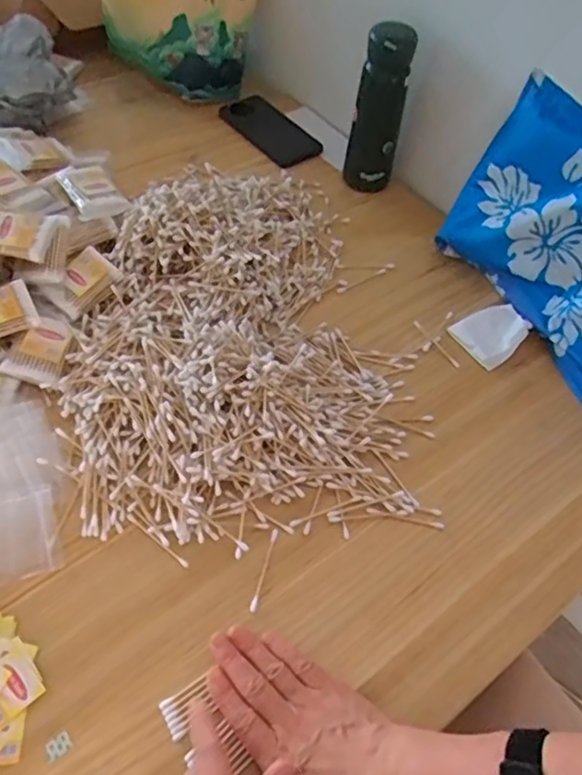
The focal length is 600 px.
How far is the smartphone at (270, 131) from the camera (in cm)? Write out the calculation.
Edge pixels: (232, 102), (307, 160)
Real span across the line of sight ≈ 12.9 cm
Span in the image = √((307 - 232)² + (160 - 102)²) = 95 px
Depth = focal length × real span / span in the image = 600 × 12.9 / 95 = 81.5 cm
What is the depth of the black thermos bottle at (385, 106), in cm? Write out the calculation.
Edge pixels: (396, 21), (362, 192)
Real span across the line of sight ≈ 20.2 cm
Span in the image = √((396 - 362)² + (192 - 21)²) = 174 px
Depth = focal length × real span / span in the image = 600 × 20.2 / 174 = 69.7 cm
